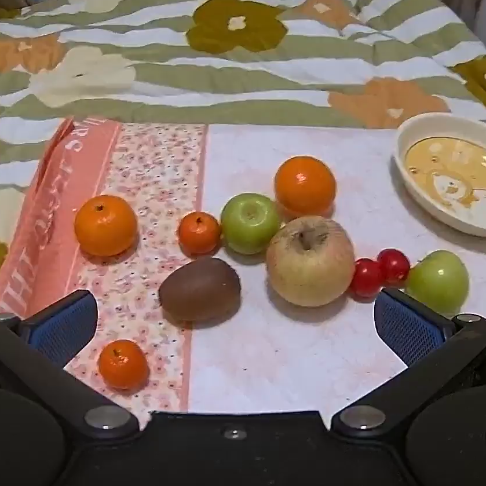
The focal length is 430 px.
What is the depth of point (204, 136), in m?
0.519
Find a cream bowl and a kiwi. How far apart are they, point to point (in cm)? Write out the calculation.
Cream bowl: at (417, 128), depth: about 49.9 cm
Kiwi: at (205, 290), depth: about 33.1 cm
Difference across the image: about 29.4 cm
Depth difference = 49.9 - 33.1 = 16.8 cm
Distance = sqrt(difference across the image^2 + depth difference^2) = sqrt(29.4^2 + 16.8^2) = 33.9 cm
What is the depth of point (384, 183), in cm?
46.5
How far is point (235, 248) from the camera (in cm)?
37.8
